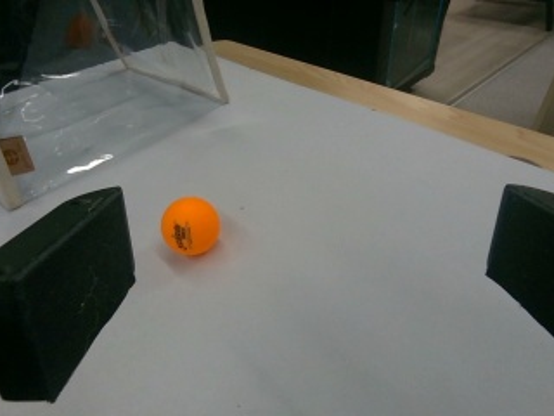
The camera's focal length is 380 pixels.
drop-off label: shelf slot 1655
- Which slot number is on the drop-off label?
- Slot 1655
- Depth-wise, which is further back, the surface at column 549, row 30 or the ball at pixel column 189, row 227? Reply in plain English.
- The surface at column 549, row 30 is more distant.
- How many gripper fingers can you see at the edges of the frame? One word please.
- Two
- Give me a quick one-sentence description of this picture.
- An orange ball with dark printing sits on a pale tabletop between two dark gripper fingers, with a clear plastic-sided frame at the upper left.
